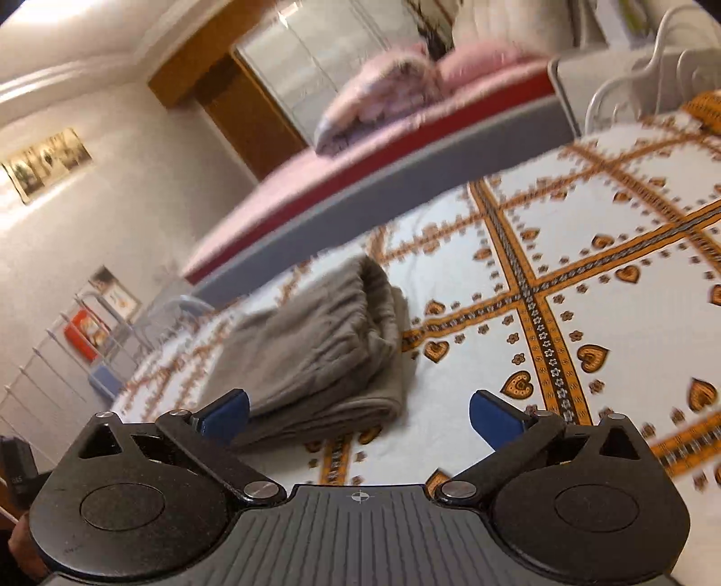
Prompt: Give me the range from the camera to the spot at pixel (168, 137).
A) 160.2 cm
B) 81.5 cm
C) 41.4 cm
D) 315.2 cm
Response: D

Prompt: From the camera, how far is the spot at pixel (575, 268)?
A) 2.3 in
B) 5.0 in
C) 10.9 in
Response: C

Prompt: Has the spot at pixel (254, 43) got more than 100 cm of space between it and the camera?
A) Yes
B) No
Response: A

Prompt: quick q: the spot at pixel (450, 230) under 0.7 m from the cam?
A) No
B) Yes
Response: B

